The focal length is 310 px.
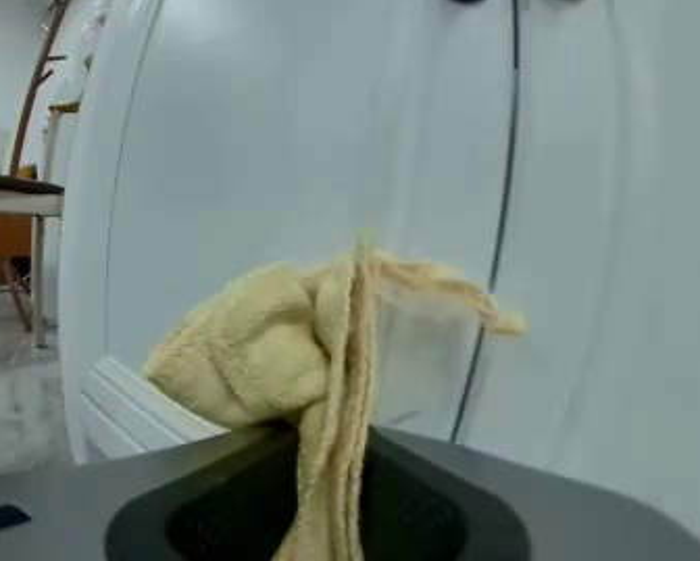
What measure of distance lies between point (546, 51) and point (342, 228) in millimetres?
99

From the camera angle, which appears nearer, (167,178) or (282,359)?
(282,359)

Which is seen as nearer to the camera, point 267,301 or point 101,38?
point 267,301

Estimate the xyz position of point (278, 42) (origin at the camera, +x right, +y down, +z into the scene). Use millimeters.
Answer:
(-33, -115, 127)

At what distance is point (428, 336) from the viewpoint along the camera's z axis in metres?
0.108

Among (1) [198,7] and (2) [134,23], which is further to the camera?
(2) [134,23]

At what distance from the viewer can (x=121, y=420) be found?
197 mm

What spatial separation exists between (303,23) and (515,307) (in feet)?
0.496

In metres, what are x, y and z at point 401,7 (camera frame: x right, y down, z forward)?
(0.022, -0.111, 0.103)

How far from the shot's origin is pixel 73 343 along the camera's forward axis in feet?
0.737

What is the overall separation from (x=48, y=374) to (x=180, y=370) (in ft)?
2.634

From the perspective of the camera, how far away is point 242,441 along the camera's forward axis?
0.088 metres

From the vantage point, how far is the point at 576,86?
3.26 inches

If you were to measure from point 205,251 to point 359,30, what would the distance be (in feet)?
0.411

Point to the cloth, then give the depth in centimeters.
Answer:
(307, 368), 9.9 centimeters

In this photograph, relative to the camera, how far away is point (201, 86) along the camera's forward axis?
5.83 inches

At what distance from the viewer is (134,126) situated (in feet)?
0.573

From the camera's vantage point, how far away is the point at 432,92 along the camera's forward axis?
0.102 metres
